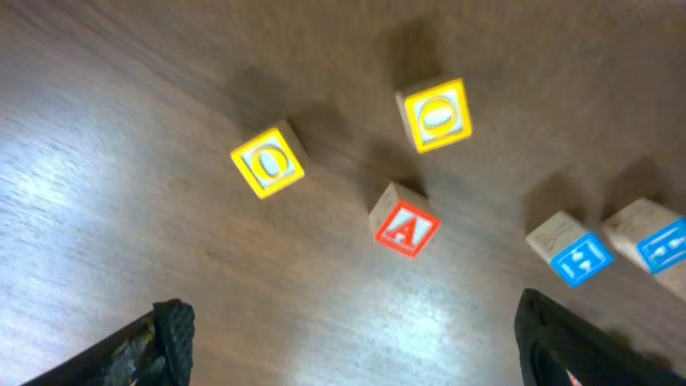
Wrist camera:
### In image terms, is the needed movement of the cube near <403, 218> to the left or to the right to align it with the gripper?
left

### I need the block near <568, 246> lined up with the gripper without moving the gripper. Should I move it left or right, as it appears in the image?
left

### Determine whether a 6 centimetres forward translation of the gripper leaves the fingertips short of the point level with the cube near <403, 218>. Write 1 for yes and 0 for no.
1

